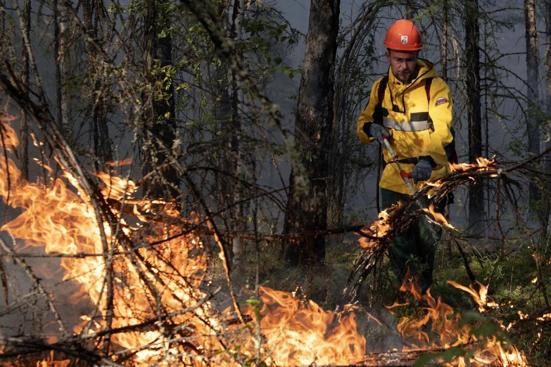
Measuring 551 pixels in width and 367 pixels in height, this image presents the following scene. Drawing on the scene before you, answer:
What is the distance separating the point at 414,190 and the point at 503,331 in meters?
1.78

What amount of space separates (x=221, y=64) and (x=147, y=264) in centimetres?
415

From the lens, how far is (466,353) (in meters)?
2.09

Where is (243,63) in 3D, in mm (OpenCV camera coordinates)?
(-526, -1942, 7566)

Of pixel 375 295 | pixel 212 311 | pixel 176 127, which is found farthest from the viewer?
pixel 176 127

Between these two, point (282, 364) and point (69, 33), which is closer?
point (282, 364)

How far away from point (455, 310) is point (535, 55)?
12482 millimetres

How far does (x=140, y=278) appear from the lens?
2.80 m

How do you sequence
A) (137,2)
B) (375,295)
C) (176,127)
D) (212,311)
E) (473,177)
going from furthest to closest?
(176,127) → (137,2) → (375,295) → (473,177) → (212,311)

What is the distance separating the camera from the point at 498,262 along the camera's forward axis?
3129mm

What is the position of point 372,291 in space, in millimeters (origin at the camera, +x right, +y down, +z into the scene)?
(818, 910, 3924)

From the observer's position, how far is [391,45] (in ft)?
15.1

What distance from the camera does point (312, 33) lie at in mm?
5676

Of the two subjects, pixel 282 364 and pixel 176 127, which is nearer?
pixel 282 364

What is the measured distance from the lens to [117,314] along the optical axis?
3.60 meters

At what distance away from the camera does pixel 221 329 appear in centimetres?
276

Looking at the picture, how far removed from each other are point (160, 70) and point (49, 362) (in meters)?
3.59

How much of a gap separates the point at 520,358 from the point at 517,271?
3.34 meters

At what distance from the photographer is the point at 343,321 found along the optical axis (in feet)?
14.2

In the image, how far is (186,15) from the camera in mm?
5266

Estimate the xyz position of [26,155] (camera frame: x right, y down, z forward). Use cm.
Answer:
(-605, -69, 1133)

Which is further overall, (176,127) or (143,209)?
(176,127)

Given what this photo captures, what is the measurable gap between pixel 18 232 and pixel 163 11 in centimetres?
352
